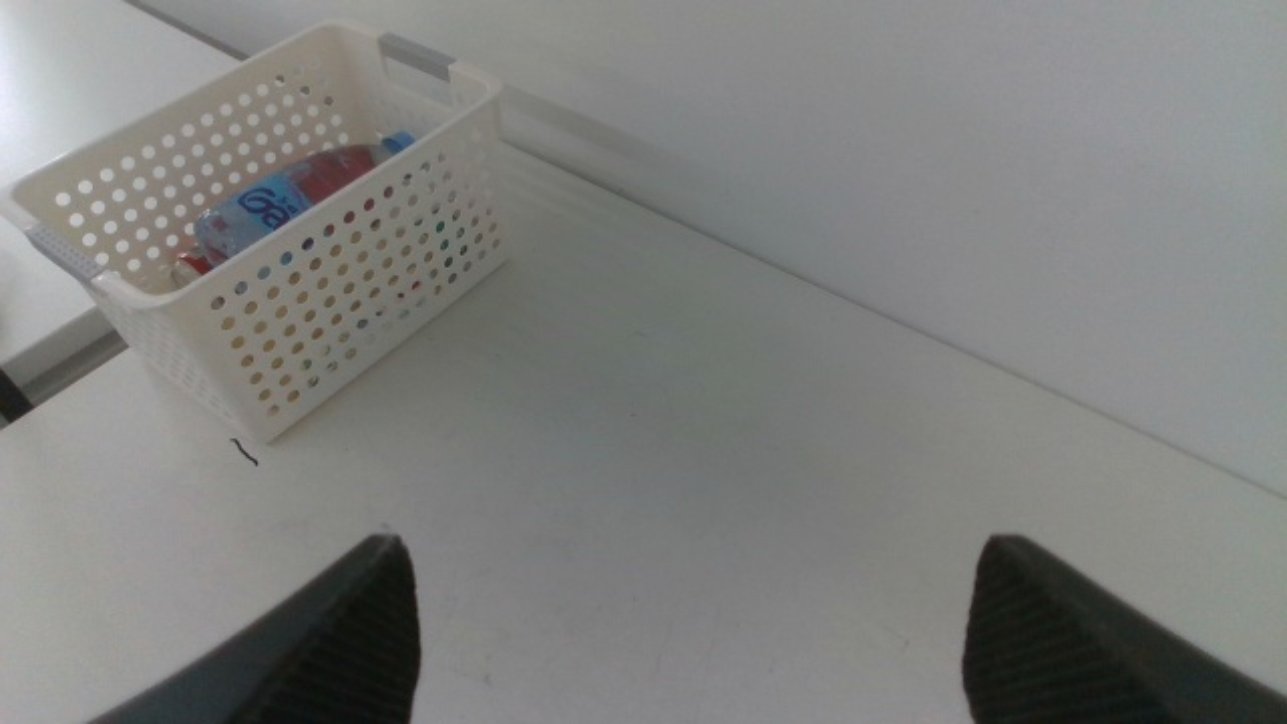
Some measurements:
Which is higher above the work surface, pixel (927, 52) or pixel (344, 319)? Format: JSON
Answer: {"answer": "pixel (927, 52)"}
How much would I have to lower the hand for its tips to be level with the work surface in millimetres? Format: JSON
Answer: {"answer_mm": 342}
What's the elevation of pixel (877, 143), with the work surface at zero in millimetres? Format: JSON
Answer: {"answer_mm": 131}
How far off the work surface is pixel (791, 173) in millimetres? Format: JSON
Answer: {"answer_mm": 85}
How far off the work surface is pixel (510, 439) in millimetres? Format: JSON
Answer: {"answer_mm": 0}
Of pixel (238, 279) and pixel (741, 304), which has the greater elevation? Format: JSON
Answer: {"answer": "pixel (238, 279)"}
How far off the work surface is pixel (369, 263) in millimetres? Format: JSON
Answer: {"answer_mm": 83}
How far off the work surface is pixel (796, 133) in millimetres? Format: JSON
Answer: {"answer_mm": 117}
